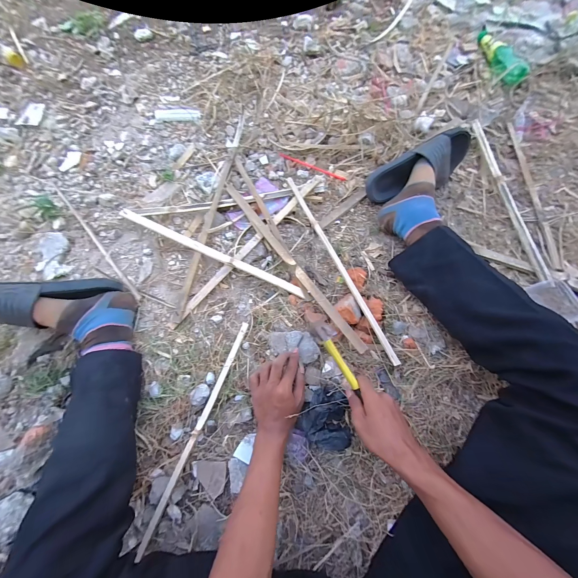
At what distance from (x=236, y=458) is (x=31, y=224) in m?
0.770

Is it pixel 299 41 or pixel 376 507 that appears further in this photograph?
pixel 299 41

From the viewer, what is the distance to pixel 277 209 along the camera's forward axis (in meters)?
0.667

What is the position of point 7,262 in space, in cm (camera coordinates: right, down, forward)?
(-70.4, -6.5, 64.5)

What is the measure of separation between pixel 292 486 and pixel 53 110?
47.77 inches

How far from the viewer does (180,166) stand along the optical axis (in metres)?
0.737

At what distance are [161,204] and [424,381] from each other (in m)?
0.737

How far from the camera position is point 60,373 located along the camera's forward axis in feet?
1.695

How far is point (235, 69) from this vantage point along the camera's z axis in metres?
0.793

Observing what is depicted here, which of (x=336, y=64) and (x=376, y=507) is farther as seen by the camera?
(x=336, y=64)

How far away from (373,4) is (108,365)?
4.594 feet

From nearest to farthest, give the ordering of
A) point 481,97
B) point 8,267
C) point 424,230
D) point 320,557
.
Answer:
point 320,557 < point 424,230 < point 8,267 < point 481,97

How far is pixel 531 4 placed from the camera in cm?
88.6

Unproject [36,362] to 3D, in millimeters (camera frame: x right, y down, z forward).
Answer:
(-515, 150, 527)

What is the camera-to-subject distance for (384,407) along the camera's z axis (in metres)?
0.381

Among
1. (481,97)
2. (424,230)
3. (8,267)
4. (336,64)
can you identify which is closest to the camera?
(424,230)

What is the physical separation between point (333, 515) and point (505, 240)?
0.644 m

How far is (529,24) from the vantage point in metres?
0.889

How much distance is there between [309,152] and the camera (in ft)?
2.348

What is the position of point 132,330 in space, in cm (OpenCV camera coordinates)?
(-33.4, 8.9, 55.1)

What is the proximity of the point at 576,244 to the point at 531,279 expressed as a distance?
145 mm

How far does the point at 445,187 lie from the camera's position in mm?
644

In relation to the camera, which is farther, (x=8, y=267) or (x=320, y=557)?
(x=8, y=267)
